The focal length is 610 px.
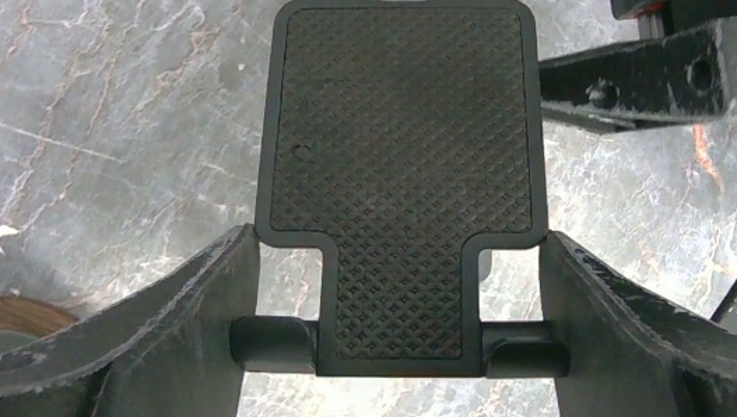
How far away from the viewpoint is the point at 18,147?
0.878ft

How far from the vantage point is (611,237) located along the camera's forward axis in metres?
0.33

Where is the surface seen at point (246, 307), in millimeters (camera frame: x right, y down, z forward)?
(-24, 20, 125)

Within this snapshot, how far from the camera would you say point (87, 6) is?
0.870 feet

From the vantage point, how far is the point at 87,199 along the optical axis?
0.28 m

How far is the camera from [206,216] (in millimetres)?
287

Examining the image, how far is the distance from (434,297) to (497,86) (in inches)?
2.14

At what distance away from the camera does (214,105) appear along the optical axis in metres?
0.28

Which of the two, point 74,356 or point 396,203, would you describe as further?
point 396,203

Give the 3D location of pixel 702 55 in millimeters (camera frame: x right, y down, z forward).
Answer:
(75, -34, 128)

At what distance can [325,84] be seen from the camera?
0.494 feet

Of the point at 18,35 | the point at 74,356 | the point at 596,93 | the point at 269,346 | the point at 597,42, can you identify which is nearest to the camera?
the point at 74,356

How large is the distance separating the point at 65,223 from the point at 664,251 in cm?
31.2

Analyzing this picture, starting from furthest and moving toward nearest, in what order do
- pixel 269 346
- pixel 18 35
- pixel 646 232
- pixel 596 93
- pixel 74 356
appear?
1. pixel 646 232
2. pixel 18 35
3. pixel 596 93
4. pixel 269 346
5. pixel 74 356

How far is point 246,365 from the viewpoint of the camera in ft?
0.42

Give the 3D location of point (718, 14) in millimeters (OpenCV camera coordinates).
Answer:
(89, -49, 143)

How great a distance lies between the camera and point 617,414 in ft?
0.29

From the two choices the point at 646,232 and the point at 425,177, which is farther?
the point at 646,232

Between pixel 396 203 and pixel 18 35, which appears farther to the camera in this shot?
pixel 18 35

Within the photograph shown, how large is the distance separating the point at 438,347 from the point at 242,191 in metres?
0.18

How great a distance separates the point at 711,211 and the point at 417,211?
28.0 centimetres

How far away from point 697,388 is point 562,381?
2.39 inches

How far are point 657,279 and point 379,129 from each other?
0.865ft
